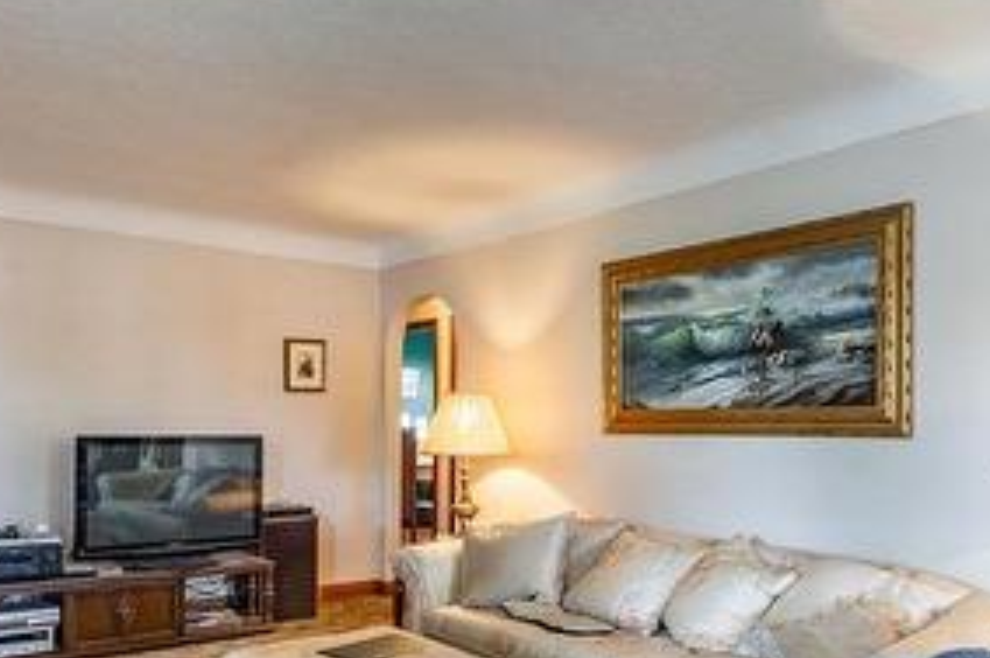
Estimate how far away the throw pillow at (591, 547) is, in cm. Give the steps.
Edge pixels: (621, 521), (565, 582)
Actual size ≈ 36.1 cm
Apparent size = sqrt((621 - 565)^2 + (582 - 521)^2) = 83 px
Focal length ≈ 850 px
Depth = focal length * actual size / apparent size = 850 * 36.1 / 83 = 369.7 cm
